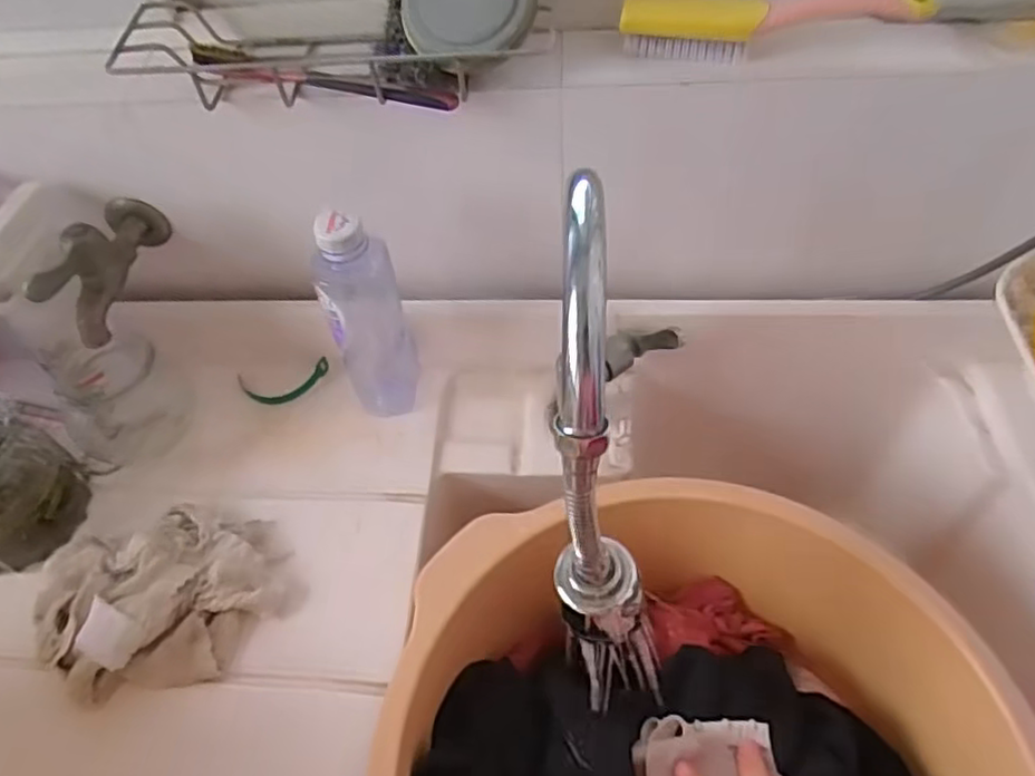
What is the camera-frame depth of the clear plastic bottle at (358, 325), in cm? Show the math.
Edge pixels: (333, 209), (395, 415)
Physical size across the line of sight ≈ 16.1 cm
Size in the image = sqrt((395 - 333)^2 + (415 - 209)^2) = 215 px
Focal length ≈ 730 px
Depth = focal length * physical size / size in the image = 730 * 16.1 / 215 = 54.7 cm
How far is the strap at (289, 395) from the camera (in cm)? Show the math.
Edge pixels: (240, 389), (330, 367)
Physical size across the line of sight ≈ 7.9 cm
Size in the image = sqrt((330 - 240)^2 + (389 - 367)^2) = 93 px
Depth = focal length * physical size / size in the image = 730 * 7.9 / 93 = 62.0 cm
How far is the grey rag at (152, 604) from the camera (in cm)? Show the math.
Edge pixels: (35, 644), (289, 560)
Physical size across the line of sight ≈ 18.1 cm
Size in the image = sqrt((289 - 35)^2 + (644 - 560)^2) = 268 px
Depth = focal length * physical size / size in the image = 730 * 18.1 / 268 = 49.3 cm
